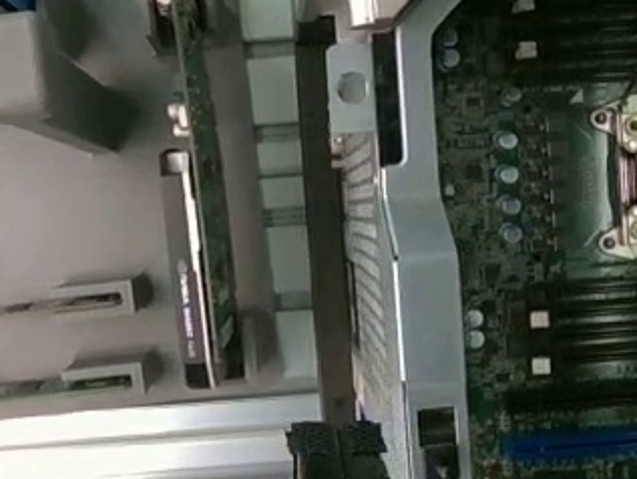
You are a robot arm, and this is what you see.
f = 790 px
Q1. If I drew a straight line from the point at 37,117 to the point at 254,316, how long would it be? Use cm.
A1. Close to 16.4cm.

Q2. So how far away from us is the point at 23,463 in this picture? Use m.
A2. Maybe 0.372m.

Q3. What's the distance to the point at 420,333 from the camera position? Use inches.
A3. The camera is 8.1in from the point at 420,333.

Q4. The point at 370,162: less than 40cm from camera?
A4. Yep.

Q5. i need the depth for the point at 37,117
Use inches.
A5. Somewhere near 9.1in.

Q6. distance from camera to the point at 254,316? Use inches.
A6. It's roughly 14.5in from the lens.

